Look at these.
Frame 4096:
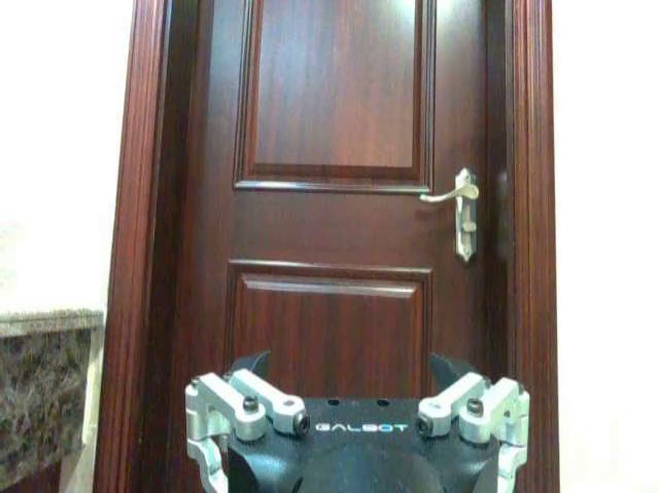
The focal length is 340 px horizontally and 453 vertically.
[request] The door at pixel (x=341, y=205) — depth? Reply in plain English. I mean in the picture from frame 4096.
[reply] In camera coordinates, the door at pixel (x=341, y=205) has a depth of 0.727 metres.
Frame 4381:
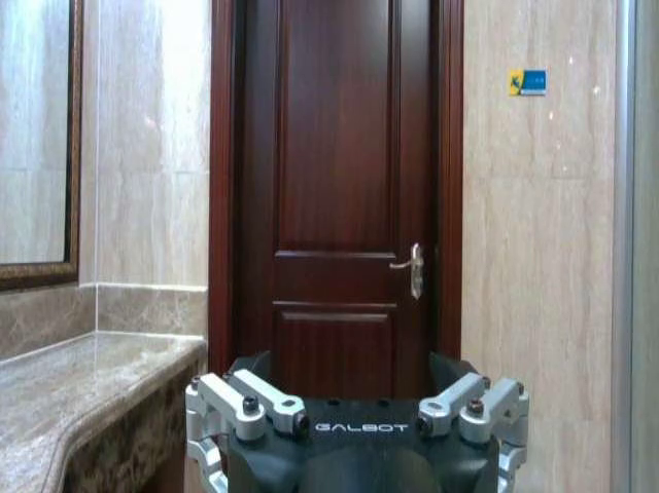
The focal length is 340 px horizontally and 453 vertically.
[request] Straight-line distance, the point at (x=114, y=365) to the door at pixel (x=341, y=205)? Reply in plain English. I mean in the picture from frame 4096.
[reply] The direct distance between the point at (x=114, y=365) and the door at pixel (x=341, y=205) works out to 0.500 metres.
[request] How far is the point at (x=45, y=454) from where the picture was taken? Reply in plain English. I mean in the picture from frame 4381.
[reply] Along the camera's viewing axis, the point at (x=45, y=454) is 0.450 metres out.
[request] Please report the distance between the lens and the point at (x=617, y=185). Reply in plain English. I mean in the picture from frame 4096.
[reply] The point at (x=617, y=185) lies at roughly 0.593 metres from the camera.
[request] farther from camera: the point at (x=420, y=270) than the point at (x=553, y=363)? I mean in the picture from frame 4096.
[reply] Yes
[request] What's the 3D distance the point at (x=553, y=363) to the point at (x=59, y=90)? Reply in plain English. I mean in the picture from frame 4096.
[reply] The real-world distance between the point at (x=553, y=363) and the point at (x=59, y=90) is approximately 1.036 metres.
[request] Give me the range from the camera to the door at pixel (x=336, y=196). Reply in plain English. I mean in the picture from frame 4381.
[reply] The camera sees the door at pixel (x=336, y=196) at a depth of 1.185 metres.
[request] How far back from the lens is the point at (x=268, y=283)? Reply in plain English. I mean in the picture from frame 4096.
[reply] In camera coordinates, the point at (x=268, y=283) has a depth of 0.724 metres.
